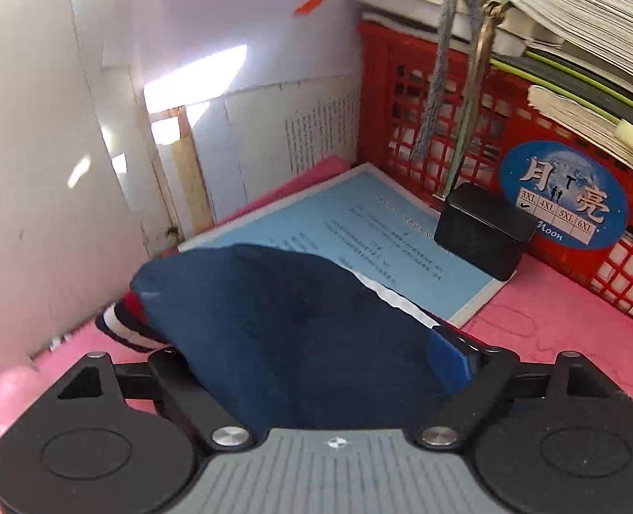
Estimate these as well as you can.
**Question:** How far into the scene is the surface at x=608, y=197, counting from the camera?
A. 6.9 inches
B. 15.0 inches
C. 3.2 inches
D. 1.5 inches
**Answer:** A

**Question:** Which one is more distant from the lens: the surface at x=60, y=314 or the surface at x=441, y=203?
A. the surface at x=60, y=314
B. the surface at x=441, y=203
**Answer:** B

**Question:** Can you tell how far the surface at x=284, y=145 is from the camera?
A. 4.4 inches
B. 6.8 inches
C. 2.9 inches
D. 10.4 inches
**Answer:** D

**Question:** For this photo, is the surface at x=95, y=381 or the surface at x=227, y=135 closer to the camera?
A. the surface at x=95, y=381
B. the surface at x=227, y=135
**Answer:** A

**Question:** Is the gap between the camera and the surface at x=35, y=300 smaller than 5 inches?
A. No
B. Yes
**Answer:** A

